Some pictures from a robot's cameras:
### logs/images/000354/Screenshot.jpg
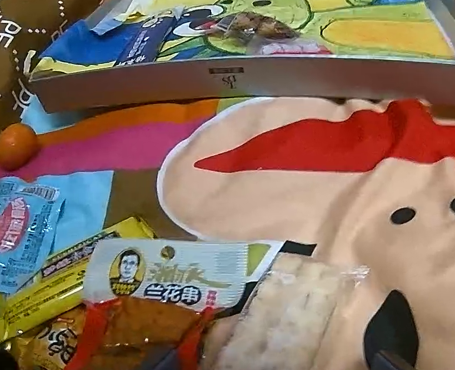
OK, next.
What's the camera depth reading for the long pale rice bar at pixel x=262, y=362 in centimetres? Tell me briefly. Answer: Close to 14.2 centimetres.
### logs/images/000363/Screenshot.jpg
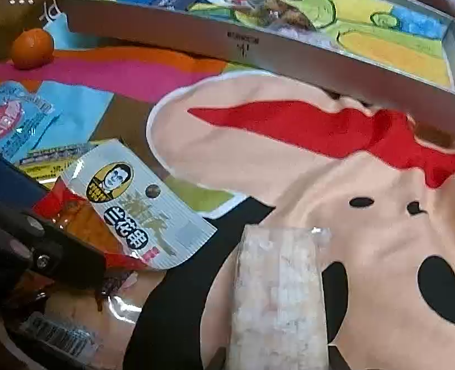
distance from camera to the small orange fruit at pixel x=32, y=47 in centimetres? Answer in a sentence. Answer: It's about 29.0 centimetres away.
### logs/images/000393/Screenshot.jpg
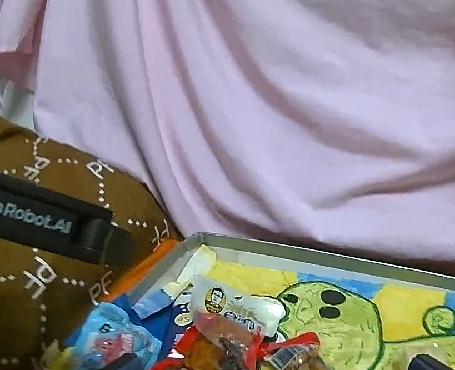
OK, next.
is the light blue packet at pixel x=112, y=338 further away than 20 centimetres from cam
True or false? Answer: true
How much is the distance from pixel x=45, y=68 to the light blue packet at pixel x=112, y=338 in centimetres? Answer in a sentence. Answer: They're about 41.4 centimetres apart.
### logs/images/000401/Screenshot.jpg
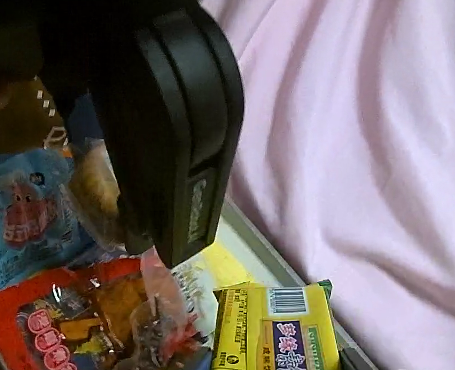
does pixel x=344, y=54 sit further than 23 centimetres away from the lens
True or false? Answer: true
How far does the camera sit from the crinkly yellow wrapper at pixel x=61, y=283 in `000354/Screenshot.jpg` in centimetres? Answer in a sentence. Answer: The crinkly yellow wrapper at pixel x=61, y=283 in `000354/Screenshot.jpg` sits about 20.5 centimetres away.
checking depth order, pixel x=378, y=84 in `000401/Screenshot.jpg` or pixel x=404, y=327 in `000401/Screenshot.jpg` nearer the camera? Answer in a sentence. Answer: Pixel x=404, y=327 in `000401/Screenshot.jpg` is in front.
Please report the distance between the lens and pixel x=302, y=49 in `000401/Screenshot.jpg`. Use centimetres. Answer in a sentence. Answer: Pixel x=302, y=49 in `000401/Screenshot.jpg` sits about 40.1 centimetres away.
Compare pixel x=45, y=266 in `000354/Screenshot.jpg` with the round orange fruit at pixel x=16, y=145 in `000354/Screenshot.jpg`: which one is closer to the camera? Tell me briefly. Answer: pixel x=45, y=266 in `000354/Screenshot.jpg`
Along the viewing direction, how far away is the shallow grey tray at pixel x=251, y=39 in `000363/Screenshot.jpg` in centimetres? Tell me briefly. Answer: Approximately 28.6 centimetres.
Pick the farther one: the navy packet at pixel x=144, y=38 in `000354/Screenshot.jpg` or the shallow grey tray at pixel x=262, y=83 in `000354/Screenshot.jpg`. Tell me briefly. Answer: Looks like the navy packet.
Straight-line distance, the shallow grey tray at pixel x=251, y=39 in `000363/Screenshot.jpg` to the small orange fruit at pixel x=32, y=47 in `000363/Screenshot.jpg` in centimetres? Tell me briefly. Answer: approx 16.9 centimetres
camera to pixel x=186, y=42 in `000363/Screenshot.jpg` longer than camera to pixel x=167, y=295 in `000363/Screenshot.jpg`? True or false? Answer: true
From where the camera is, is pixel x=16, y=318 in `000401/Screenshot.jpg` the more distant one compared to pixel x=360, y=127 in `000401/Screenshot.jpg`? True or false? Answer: false
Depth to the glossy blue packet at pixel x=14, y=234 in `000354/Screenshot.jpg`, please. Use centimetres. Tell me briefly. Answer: 23.5 centimetres.
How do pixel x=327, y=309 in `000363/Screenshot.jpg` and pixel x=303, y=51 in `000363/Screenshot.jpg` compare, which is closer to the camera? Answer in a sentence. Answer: Pixel x=327, y=309 in `000363/Screenshot.jpg` sits closer.
